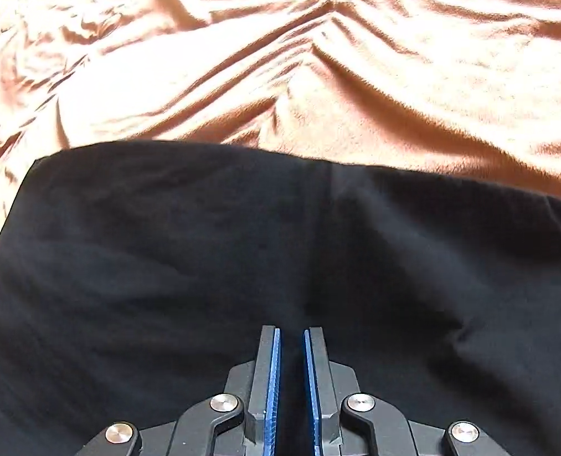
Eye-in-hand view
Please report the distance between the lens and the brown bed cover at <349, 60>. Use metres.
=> I'd estimate 0.207 metres.
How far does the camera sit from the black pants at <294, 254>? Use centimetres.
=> It's roughly 16.1 centimetres from the lens.
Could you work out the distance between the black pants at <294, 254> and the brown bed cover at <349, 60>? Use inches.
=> ~5.4 inches
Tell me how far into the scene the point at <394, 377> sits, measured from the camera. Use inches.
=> 5.1 inches.
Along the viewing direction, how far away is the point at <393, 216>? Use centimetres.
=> Around 15.4 centimetres.
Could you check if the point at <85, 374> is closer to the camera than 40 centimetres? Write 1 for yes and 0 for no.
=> 1
